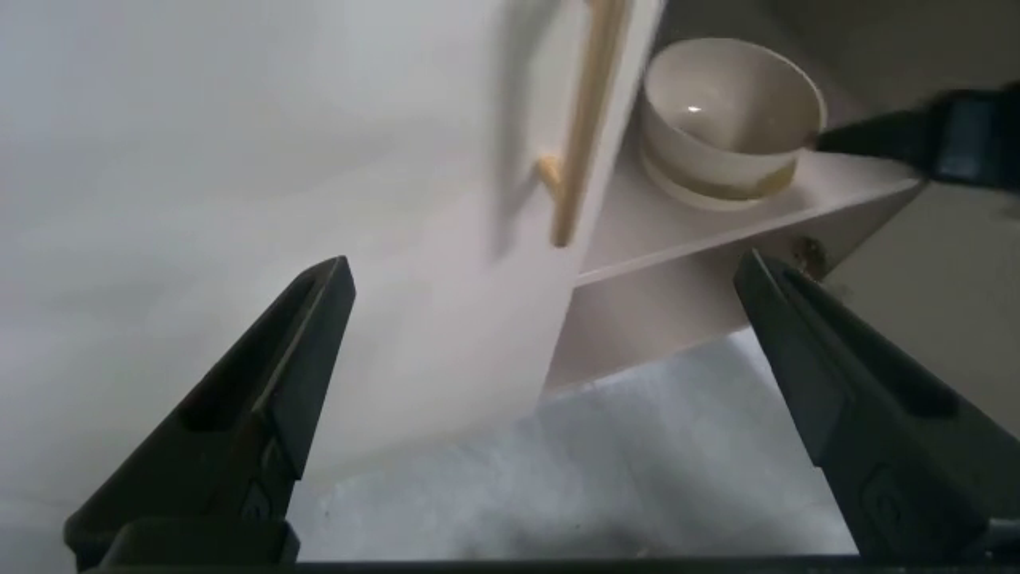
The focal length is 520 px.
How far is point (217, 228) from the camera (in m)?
0.194
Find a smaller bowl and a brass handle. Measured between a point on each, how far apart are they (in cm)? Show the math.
Smaller bowl: at (735, 104), depth ≈ 47.8 cm
Brass handle: at (561, 172), depth ≈ 22.4 cm
Offset across the image ≈ 22.5 cm
Depth offset = 47.8 - 22.4 = 25.4 cm
Distance = √(offset across the image² + depth offset²) = √(22.5² + 25.4²) = 33.9 cm
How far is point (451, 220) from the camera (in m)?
0.253
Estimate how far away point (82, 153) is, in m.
0.151
